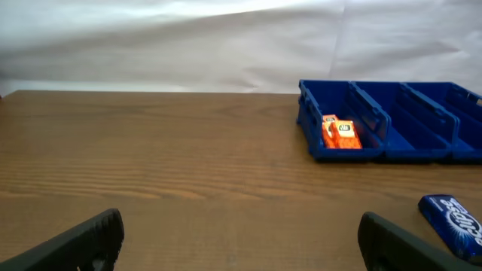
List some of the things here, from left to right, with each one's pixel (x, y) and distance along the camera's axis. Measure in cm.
- orange box: [327, 135], 39.9 cm
- orange box: [343, 132], 38.5 cm
- blue plastic bin: [344, 99], 46.4 cm
- blue plastic bin: [420, 129], 40.3 cm
- blue package: [459, 230], 25.5 cm
- blue plastic bin: [465, 105], 42.1 cm

